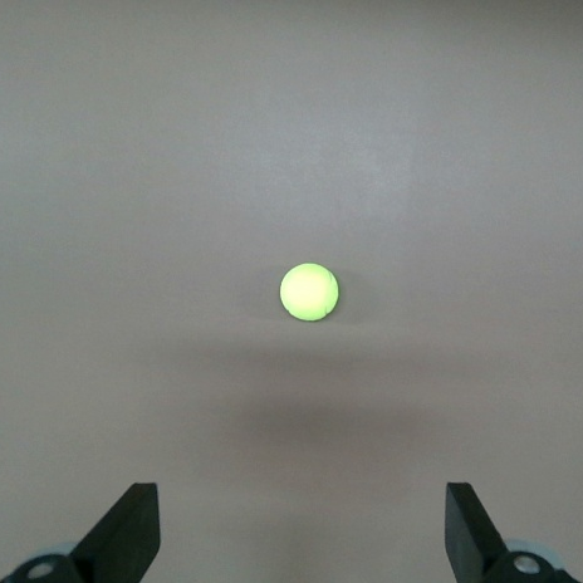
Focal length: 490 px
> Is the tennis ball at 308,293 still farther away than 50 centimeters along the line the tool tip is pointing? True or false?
False
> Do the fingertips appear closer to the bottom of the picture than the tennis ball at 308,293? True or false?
True
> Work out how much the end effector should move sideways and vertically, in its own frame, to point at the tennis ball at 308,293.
1.9 centimeters to the left; 4.4 centimeters up
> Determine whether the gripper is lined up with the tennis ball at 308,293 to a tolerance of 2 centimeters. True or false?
False
